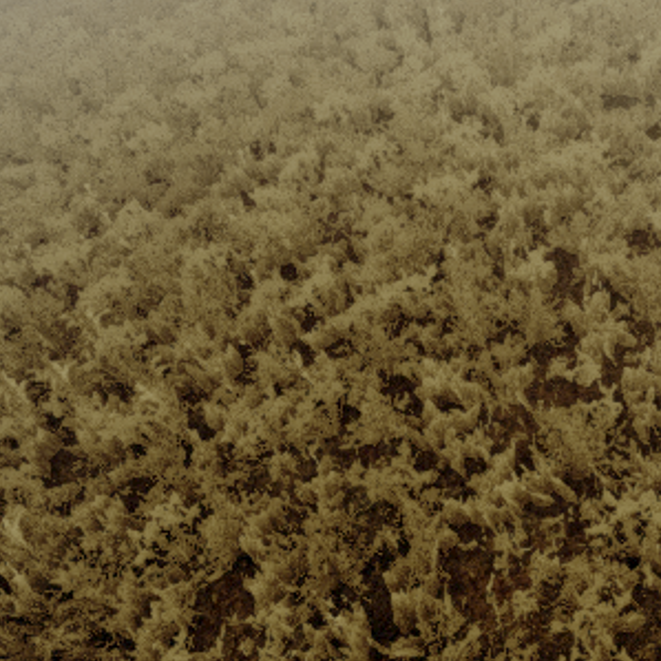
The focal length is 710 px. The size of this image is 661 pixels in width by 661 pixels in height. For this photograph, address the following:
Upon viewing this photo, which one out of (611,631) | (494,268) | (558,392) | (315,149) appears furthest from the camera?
(315,149)

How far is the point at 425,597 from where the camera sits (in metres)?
4.33

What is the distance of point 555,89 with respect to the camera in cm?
733

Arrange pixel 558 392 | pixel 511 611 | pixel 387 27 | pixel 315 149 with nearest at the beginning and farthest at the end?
pixel 511 611
pixel 558 392
pixel 315 149
pixel 387 27

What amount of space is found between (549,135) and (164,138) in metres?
5.06

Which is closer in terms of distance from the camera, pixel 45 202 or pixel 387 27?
pixel 45 202

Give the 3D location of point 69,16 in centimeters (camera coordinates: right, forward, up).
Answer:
(-530, 1418, 645)

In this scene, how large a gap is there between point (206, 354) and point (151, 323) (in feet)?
2.56

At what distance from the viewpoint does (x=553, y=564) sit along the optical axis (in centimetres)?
475

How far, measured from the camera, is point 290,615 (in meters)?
5.19

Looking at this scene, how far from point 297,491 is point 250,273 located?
2.22 m

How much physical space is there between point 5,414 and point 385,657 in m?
4.25

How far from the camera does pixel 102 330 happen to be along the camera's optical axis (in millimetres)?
6793

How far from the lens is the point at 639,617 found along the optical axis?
433cm

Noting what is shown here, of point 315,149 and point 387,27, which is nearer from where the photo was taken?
point 315,149

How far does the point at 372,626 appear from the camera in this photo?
5.10 m

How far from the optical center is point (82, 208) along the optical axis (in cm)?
913

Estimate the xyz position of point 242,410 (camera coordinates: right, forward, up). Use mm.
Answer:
(-710, 6279, -614)

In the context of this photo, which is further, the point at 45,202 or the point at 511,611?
the point at 45,202

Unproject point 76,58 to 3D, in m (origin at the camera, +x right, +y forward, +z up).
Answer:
(-4.16, 11.54, 4.52)

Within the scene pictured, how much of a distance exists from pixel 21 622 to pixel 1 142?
7401 mm

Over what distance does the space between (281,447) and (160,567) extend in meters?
1.22

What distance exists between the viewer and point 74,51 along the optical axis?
12.7m
